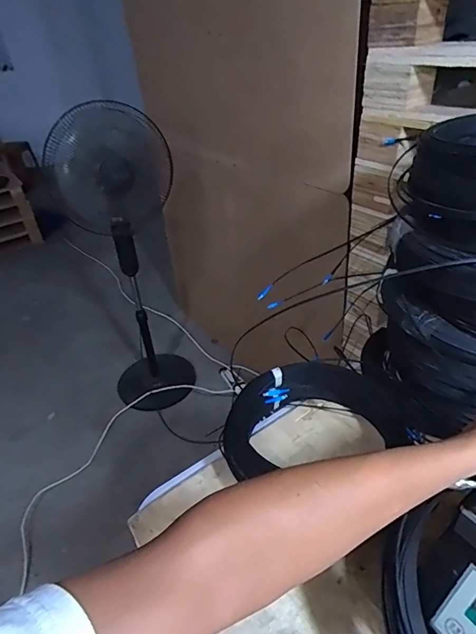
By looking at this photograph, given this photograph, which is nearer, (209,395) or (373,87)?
(373,87)

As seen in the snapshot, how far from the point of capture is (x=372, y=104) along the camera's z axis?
1.030 meters

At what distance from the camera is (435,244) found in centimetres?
67.6

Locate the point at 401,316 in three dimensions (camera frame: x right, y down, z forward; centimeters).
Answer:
(28.2, 0.0, 72.6)

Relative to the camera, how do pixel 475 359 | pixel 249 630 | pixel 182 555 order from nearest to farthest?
pixel 182 555 < pixel 249 630 < pixel 475 359

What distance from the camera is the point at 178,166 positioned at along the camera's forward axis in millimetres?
1831

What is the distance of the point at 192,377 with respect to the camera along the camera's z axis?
201.5cm

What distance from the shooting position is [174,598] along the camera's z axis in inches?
9.43

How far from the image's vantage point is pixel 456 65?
0.846 meters

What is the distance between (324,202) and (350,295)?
1.118 feet

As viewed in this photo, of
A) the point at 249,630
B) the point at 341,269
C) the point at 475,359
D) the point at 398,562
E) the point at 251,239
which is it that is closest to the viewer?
the point at 398,562

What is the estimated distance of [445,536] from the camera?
1.454 ft

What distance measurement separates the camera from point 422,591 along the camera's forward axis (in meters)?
0.449

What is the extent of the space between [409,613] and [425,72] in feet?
3.340

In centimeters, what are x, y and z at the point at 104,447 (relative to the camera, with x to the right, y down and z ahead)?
(-57.8, 56.7, 182.7)

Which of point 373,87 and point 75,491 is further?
point 75,491

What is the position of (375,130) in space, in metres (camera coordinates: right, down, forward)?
(0.334, -0.454, 1.024)

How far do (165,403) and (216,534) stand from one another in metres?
1.742

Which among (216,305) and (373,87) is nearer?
(373,87)

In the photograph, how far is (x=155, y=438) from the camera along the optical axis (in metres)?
1.864

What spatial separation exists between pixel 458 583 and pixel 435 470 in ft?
0.638

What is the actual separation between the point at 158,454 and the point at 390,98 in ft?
5.136

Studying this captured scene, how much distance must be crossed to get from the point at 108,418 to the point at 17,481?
0.473 meters
